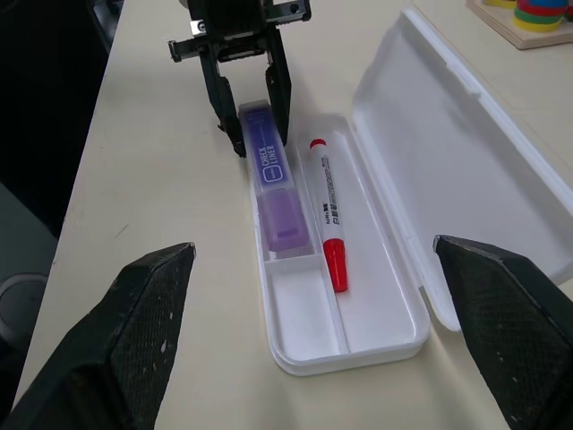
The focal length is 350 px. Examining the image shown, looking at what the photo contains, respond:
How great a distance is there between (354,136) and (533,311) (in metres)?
0.25

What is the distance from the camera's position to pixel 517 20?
40.8 cm

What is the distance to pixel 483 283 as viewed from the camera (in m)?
0.08

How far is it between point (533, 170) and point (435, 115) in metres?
0.08

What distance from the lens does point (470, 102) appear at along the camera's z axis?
0.18 m

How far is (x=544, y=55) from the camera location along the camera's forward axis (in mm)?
394

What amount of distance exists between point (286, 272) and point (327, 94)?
0.19 m

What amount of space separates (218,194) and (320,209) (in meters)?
0.08

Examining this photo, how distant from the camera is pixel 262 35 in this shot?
0.783 feet

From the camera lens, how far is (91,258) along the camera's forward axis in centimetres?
23.6

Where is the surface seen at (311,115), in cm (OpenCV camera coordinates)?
(2.6, -9.0, 31.7)

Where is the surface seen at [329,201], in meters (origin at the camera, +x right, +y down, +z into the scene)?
(0.033, -0.010, 0.245)

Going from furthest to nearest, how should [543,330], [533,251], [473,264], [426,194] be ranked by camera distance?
[426,194]
[533,251]
[473,264]
[543,330]

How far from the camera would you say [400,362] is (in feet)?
0.62

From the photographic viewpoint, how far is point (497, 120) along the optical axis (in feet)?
0.52

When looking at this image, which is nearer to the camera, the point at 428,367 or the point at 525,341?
the point at 525,341

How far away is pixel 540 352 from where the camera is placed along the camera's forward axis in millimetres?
62

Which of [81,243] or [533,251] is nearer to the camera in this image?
[533,251]

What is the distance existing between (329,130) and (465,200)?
14.6cm

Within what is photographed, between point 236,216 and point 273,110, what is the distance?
7.8 centimetres

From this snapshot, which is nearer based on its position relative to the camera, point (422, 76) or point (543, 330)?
point (543, 330)

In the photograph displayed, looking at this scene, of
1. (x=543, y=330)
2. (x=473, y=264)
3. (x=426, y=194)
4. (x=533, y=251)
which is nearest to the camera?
(x=543, y=330)

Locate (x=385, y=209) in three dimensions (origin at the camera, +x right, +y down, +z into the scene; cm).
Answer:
(7.3, -0.4, 24.9)
